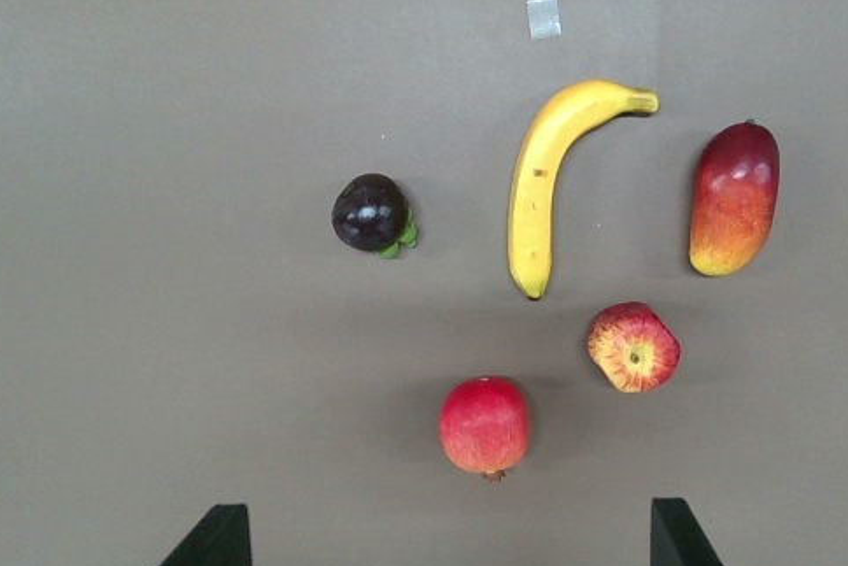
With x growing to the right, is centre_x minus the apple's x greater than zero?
no
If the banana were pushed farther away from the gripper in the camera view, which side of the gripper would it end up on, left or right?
right
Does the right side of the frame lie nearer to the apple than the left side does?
yes
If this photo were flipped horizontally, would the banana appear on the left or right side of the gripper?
left
